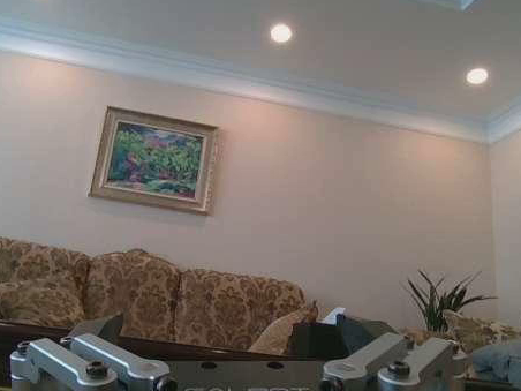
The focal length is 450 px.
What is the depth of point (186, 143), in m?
3.257
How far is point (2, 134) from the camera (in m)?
3.062
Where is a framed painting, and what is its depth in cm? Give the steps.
Location: (157, 160)
Opposite edges: (99, 151), (214, 170)
Span in pixels = √((214 − 99)² + (170 − 151)²) = 117 px
Real span ≈ 81.3 cm
Distance = focal length × real span ÷ span in pixels = 450 × 81.3 ÷ 117 = 312.7 cm
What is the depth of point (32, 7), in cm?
308.4
